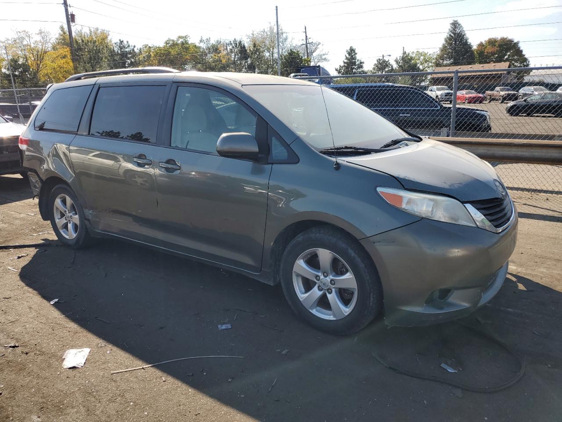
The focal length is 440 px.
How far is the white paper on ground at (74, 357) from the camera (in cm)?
303.5
